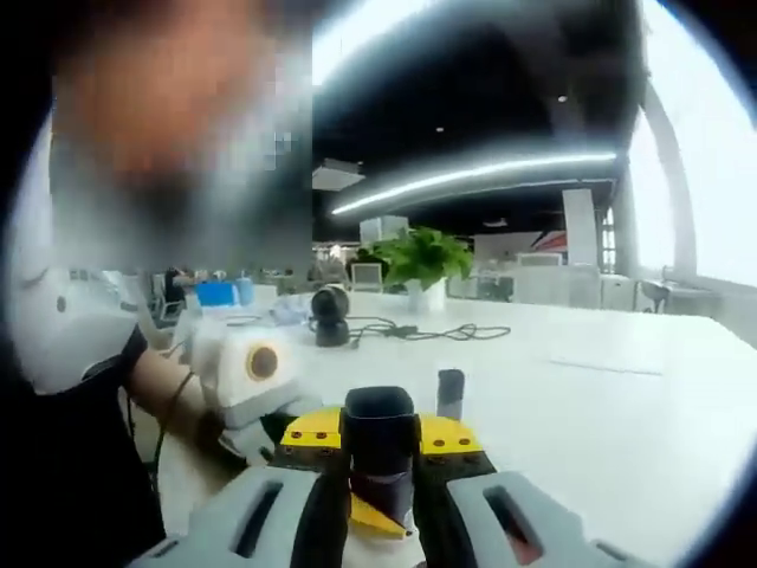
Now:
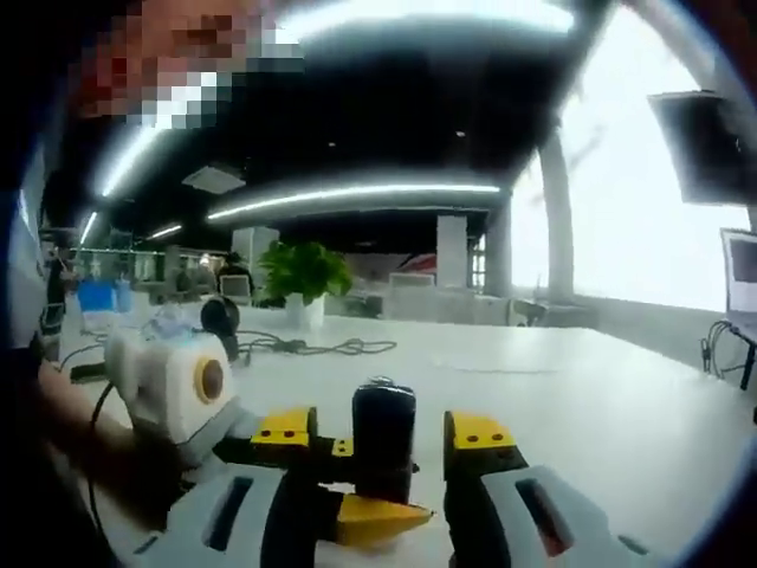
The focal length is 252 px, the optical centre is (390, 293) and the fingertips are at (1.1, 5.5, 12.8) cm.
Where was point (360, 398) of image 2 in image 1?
[354, 401]
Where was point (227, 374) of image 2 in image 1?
[287, 359]
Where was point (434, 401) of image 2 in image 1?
[525, 398]
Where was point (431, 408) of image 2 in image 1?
[517, 406]
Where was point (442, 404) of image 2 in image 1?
[532, 401]
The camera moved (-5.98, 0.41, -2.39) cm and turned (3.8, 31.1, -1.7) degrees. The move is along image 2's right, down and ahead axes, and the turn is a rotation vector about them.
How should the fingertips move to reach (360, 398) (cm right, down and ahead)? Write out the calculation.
Same point in image 1: (354, 401)
Lens distortion: small
Corrected for the turn = (354, 401) rotated by (-3.8, -31.1, 1.7) degrees = (174, 453)
Disparity in x = 174 − 360 = -186 px
Pixels from centre = 174 − 390 = -216 px
Depth = (focal length × move right − pixels from centre × move ahead) ÷ disparity = (252 × (-5.98) − (-216) × (-2.39)) ÷ (-186) = (-1506.96 − 516.24) ÷ (-186) = -2023.2 ÷ (-186) = 10.9 cm
Right of the camera ≈ -1.4 cm
Down from the camera ≈ 4.9 cm
Offset = (right, down, depth) − fingertips = (-1.4, 4.9, 10.9) − (1.1, 5.5, 12.8) = (-2.5, -0.6, -1.9) cm
Is that point where the fingertips would close? maybe
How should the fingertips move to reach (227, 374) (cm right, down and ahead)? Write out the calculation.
Same point in image 1: (287, 359)
Lens distortion: too large to triangulate
Estimated depth ≈ 13.7 cm
Right of the camera ≈ -11.0 cm
Down from the camera ≈ 5.5 cm
Offset = (right, down, depth) − fingertips = (-11.0, 5.5, 13.7) − (1.1, 5.5, 12.8) = (-12.1, 0.0, 0.9) cm
Is that point where the fingertips would close? no
